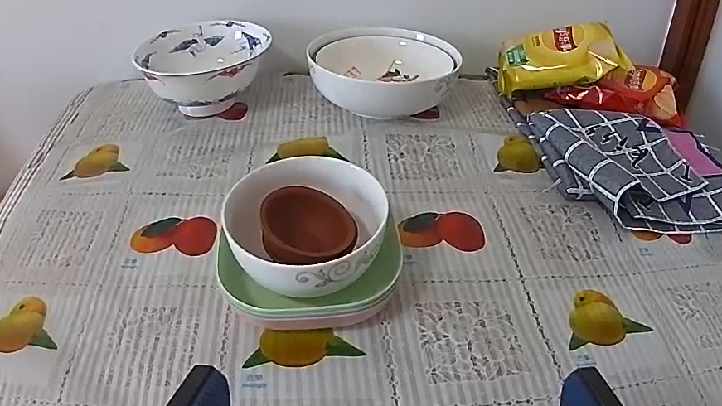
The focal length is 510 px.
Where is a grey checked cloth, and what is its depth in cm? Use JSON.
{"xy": [650, 154], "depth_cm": 55.8}
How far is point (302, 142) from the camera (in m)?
0.550
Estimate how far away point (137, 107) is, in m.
0.612
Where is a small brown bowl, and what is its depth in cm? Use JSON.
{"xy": [304, 225], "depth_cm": 37.9}
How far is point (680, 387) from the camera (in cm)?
35.5
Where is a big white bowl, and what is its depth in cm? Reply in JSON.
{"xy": [373, 98], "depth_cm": 56.7}
